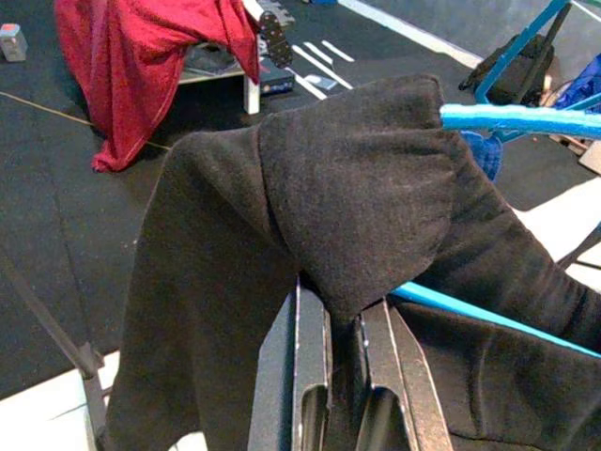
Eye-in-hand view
The camera's distance to point (471, 423) comes out to 10.8 cm.
Seen from the camera, of point (306, 396) and point (349, 160) the further one is point (349, 160).
In camera coordinates, point (345, 137) has a depth of 9.6 cm.
Along the camera's viewing axis, point (223, 18) is 114.6 cm out.
The difference in camera distance, point (514, 256) minus point (407, 413), is 5.2 cm.
